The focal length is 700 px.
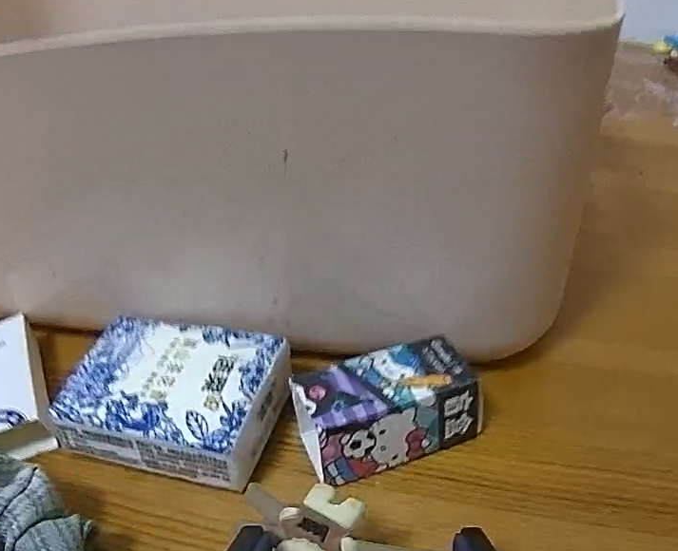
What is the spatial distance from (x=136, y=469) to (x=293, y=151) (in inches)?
4.17

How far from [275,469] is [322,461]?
0.066 ft

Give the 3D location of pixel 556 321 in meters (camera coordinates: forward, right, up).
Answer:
(0.255, 0.081, -0.016)

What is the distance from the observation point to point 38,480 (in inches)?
6.75

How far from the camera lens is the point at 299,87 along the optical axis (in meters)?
0.172

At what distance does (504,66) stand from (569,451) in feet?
0.382

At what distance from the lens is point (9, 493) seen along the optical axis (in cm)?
16.5

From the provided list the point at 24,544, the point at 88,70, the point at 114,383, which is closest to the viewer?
the point at 24,544

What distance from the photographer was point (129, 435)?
19.5 cm

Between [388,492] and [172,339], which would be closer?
[388,492]

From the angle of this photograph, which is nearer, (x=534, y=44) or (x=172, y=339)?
(x=534, y=44)

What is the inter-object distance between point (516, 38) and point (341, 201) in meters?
0.064

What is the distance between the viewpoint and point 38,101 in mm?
186

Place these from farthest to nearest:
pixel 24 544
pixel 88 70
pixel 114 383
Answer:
pixel 114 383 > pixel 88 70 > pixel 24 544

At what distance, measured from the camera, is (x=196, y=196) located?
0.651 feet

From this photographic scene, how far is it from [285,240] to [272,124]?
0.038m

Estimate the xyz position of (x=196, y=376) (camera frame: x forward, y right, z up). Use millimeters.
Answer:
(206, -42, -29)

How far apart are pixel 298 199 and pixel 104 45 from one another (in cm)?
6.7

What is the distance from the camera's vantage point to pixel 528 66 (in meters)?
0.162

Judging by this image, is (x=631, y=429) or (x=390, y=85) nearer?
(x=390, y=85)

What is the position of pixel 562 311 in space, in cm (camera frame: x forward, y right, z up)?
(26.1, 8.5, -1.2)

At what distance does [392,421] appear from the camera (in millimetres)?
193

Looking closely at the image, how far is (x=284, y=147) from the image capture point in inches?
7.22
